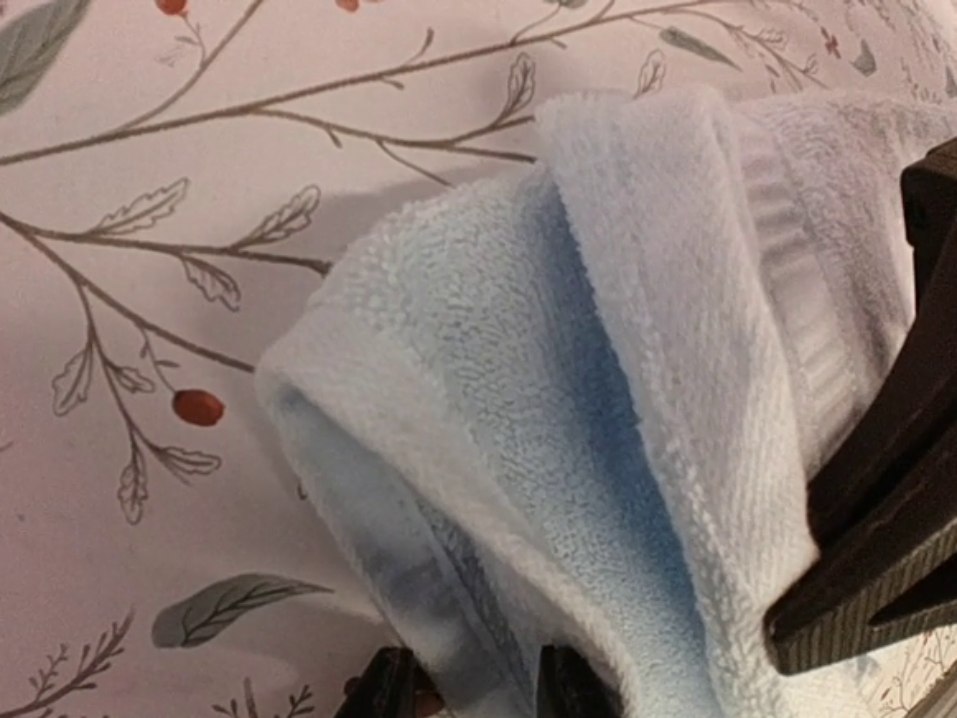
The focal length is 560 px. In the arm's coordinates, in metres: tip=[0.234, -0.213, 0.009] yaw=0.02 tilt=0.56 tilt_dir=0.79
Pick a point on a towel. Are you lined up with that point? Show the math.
Towel: at (557, 399)
Spot straight below the gripper: (468, 663)
Gap right in the picture ≈ 0.013 m
Gap up in the picture ≈ 0.050 m
Picture right, in the arm's axes = (cos(yaw), sin(yaw)) = (cos(0.02), sin(0.02)) = (1.000, 0.020)
Picture up, in the arm's axes = (-sin(yaw), cos(yaw)) = (-0.020, 1.000)
Move = gap right × picture right + gap up × picture up = 0.013 × (1.000, 0.020) + 0.050 × (-0.020, 1.000) = (0.012, 0.050) m
Target = tip + move = (0.234, -0.213) + (0.012, 0.050) = (0.246, -0.163) m
Distance to move = √(0.012² + 0.050²) = 0.051 m
Lined up (within 0.02 m)? 0.051 ≥ 0.02, so no
